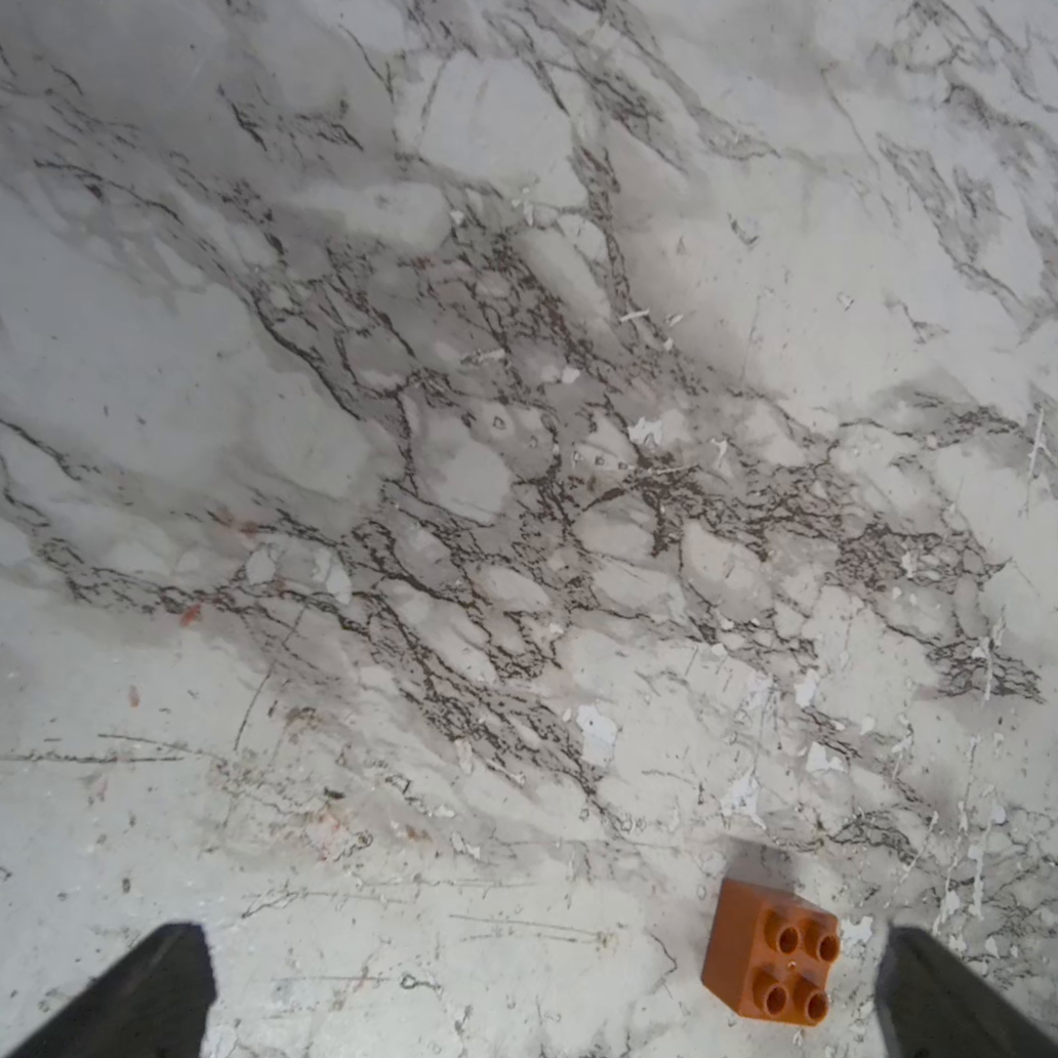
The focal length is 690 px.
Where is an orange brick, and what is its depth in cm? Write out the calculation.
Location: (773, 938)
Opposite edges: (710, 941), (830, 968)
Size in the image = √((830 - 710)² + (968 - 941)²) = 123 px
Actual size ≈ 3.6 cm
Depth = focal length · actual size / size in the image = 690 · 3.6 / 123 = 20.2 cm
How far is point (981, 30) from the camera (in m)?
0.284
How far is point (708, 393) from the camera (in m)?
0.227
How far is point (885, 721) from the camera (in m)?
0.251
